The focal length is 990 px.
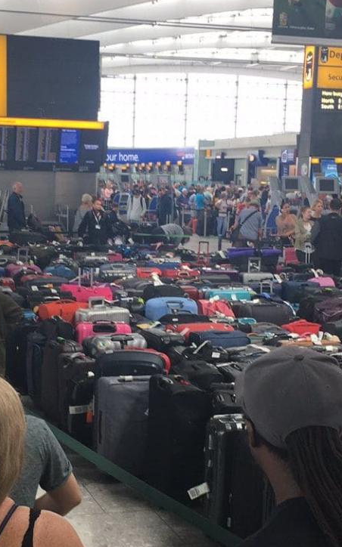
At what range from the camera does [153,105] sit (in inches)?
2712

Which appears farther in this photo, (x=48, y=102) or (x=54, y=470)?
(x=48, y=102)

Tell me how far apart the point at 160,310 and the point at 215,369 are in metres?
3.40

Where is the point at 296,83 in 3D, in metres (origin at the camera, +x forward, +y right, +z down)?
(69.41, 8.54, -12.95)

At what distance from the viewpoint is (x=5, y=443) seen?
1.83 metres

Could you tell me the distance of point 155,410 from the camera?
6616 millimetres

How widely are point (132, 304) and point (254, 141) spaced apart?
125 ft

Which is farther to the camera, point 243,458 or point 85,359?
point 85,359

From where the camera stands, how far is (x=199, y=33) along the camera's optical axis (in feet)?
152

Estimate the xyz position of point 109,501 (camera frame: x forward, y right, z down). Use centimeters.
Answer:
(680, -43, 160)

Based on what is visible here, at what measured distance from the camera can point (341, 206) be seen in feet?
69.4

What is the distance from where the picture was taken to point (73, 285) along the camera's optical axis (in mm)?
11292

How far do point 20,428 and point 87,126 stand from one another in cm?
1967

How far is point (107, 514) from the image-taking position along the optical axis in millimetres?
6516

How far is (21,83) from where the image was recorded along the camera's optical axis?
2065 cm

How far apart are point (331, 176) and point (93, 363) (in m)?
23.3

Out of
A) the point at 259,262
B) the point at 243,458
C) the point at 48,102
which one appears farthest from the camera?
the point at 48,102

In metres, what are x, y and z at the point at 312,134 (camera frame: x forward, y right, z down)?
(24.49, 3.43, -3.34)

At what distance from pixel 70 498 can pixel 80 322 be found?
605cm

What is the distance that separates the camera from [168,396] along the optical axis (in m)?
6.38

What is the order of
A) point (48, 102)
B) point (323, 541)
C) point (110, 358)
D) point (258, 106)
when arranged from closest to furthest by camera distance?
1. point (323, 541)
2. point (110, 358)
3. point (48, 102)
4. point (258, 106)

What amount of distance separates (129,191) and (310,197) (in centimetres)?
1499
